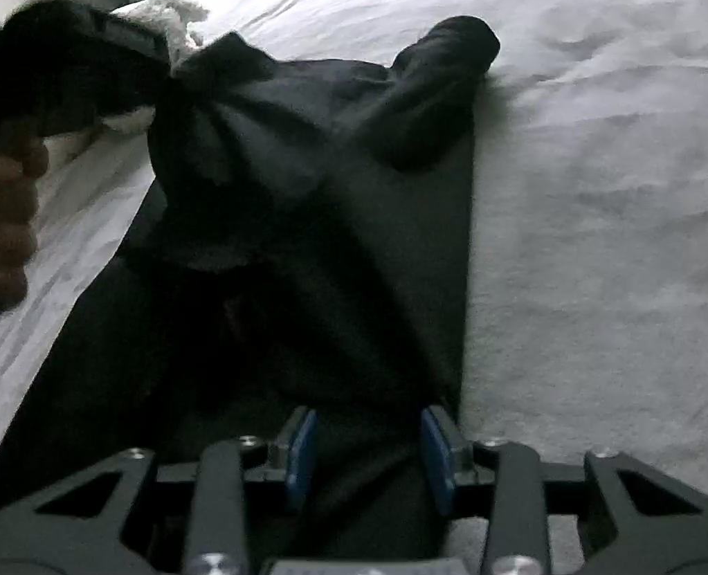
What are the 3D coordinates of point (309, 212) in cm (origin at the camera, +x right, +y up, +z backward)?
(-1.9, 3.2, -22.0)

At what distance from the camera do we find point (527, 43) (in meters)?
0.330

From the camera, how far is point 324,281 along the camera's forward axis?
0.205 m

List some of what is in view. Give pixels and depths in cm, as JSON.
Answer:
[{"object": "black garment", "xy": [335, 225], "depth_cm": 21.4}]

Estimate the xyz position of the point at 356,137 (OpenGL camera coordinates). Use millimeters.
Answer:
(1, 73, -242)

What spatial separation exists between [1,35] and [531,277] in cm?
22.9

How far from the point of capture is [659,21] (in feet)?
0.989

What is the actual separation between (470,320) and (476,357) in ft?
0.057

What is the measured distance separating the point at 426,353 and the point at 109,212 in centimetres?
30.5

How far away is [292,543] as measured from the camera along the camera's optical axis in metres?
0.137

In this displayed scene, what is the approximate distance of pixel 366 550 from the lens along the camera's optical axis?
0.131 m

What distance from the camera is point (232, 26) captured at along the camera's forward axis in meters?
0.648

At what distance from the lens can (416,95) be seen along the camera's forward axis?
10.00 inches

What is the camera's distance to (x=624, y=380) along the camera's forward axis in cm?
14.9

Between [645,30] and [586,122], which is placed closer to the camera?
[586,122]

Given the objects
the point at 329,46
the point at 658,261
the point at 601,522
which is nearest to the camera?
the point at 601,522

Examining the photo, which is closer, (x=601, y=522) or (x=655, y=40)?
(x=601, y=522)

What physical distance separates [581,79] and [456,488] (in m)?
0.277
